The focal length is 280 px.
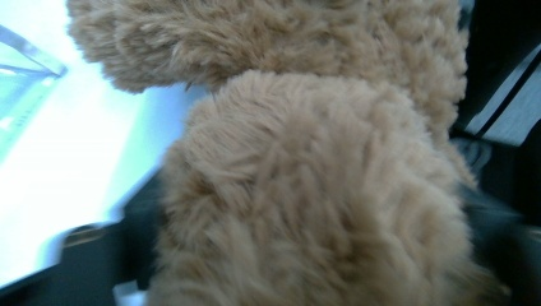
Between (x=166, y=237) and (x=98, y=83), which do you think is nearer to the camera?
(x=166, y=237)

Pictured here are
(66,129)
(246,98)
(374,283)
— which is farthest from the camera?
(66,129)

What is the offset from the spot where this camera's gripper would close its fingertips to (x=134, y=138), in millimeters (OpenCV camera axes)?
(-105, -18, 81)

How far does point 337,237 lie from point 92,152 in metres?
0.188

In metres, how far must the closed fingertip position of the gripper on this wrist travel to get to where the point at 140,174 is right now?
0.118

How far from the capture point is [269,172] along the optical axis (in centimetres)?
7.2

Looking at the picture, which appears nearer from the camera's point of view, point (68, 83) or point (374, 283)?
point (374, 283)

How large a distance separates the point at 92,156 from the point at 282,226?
0.574 ft

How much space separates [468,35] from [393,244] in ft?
1.200

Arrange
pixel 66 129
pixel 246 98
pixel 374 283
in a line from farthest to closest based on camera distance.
1. pixel 66 129
2. pixel 246 98
3. pixel 374 283

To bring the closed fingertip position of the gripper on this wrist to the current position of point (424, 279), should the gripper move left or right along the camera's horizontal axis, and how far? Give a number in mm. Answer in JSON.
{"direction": "right", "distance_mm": 25}

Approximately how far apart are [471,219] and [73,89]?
25.8 cm

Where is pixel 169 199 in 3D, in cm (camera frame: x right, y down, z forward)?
(-2.8, 1.3, 7.5)

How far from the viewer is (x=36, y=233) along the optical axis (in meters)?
0.167

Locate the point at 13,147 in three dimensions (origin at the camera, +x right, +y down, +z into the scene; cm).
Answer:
(-18.0, -0.4, 19.2)

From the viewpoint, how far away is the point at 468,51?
0.333m

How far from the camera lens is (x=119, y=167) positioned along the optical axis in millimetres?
185

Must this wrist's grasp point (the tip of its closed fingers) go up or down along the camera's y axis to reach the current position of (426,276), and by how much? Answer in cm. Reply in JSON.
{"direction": "down", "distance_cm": 2.0}

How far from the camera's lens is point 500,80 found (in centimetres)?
35.5

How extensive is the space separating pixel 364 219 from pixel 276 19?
74 mm

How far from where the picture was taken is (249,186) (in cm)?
7.2

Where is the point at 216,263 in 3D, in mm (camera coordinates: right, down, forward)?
(-13, 26, 66)

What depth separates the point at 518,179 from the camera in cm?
25.4

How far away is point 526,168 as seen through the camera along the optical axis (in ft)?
0.827

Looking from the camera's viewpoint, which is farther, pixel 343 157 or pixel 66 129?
pixel 66 129

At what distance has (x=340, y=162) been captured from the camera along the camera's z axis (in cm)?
7.1
